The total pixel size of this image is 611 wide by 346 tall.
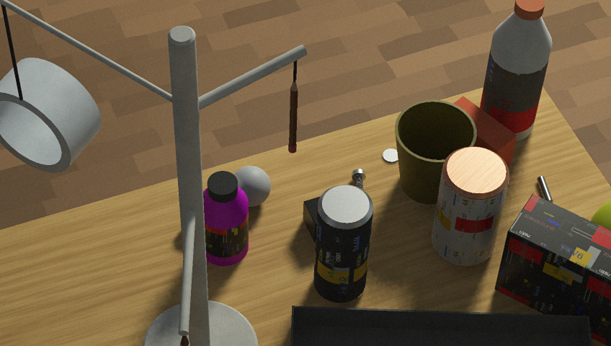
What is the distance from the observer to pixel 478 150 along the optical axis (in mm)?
1424

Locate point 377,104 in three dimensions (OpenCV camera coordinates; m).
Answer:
(0.131, -0.123, 2.596)

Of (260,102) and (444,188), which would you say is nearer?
(444,188)

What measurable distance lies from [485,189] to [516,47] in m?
0.18

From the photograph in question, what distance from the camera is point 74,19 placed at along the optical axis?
106.72 inches

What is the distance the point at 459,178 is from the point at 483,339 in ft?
0.54

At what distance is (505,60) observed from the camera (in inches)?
58.99

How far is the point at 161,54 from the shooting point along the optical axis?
2660 mm

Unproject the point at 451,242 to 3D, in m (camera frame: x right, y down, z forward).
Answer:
(0.148, 0.070, 1.456)

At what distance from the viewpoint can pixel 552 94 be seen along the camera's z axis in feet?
8.60

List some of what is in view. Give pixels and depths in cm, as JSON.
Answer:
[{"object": "can", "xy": [469, 205], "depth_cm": 140.1}, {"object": "cup", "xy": [431, 140], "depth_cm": 154.7}]

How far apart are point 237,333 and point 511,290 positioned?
0.28 meters

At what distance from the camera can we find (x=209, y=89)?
2.61 metres

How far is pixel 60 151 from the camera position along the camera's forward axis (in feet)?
4.31

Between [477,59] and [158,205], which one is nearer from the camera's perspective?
[158,205]

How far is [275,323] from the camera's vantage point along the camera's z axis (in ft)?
4.71

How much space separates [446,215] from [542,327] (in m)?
0.15

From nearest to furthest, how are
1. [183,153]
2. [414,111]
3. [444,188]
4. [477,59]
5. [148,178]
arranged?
[183,153] → [444,188] → [414,111] → [148,178] → [477,59]
